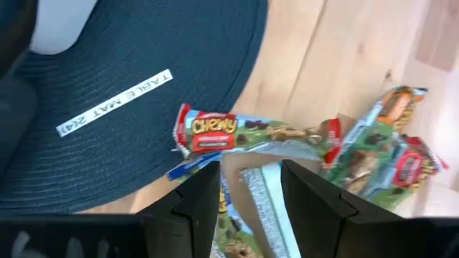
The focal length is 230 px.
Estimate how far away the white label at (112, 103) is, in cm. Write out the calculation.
Physical size ≈ 9.8 cm
Opposite edges: (58, 132), (170, 73)
Apparent size = √((170 − 58)² + (132 − 73)²) = 127 px
Depth = focal length × physical size / apparent size = 230 × 9.8 / 127 = 17.7 cm
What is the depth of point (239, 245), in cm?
16.4
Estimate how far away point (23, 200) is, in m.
0.17
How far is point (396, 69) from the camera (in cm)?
20.7
